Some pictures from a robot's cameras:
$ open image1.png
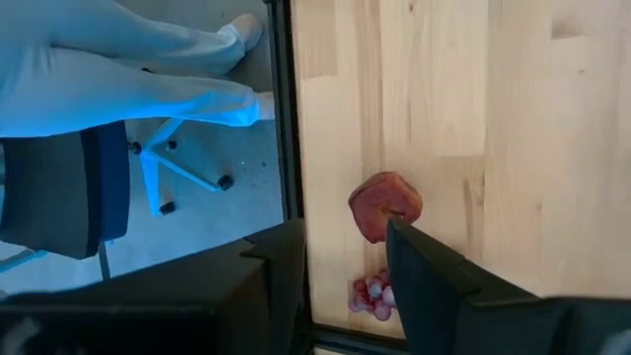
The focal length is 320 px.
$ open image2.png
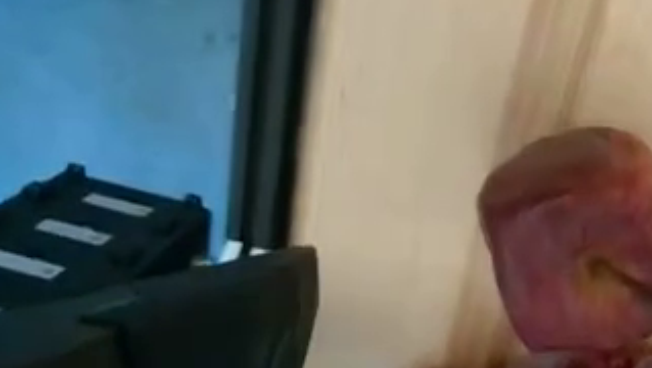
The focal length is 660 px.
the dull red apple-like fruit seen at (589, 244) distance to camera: 16.3 cm
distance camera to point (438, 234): 25.2 cm
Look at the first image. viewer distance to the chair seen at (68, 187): 87.0 cm
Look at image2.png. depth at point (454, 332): 26.5 cm
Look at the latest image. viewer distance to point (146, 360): 7.3 cm
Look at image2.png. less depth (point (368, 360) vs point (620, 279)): point (620, 279)
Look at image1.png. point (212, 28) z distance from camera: 132.5 cm
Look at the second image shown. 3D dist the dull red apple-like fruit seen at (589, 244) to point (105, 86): 110.5 cm
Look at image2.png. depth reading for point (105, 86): 116.9 cm
